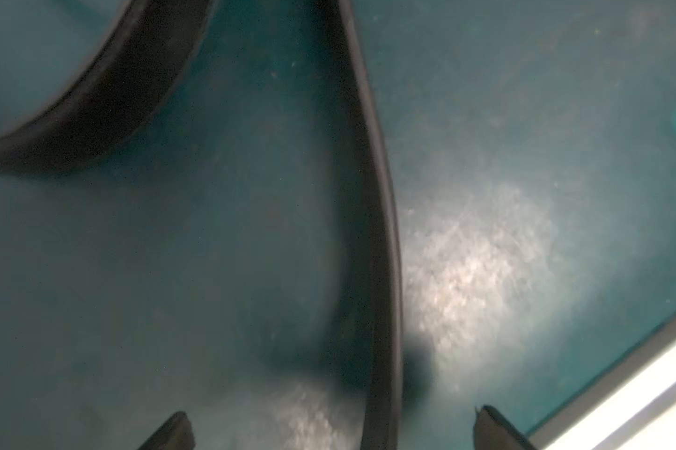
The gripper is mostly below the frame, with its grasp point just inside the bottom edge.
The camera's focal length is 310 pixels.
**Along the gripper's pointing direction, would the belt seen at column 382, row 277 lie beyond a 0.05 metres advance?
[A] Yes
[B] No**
B

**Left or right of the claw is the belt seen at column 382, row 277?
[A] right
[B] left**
A

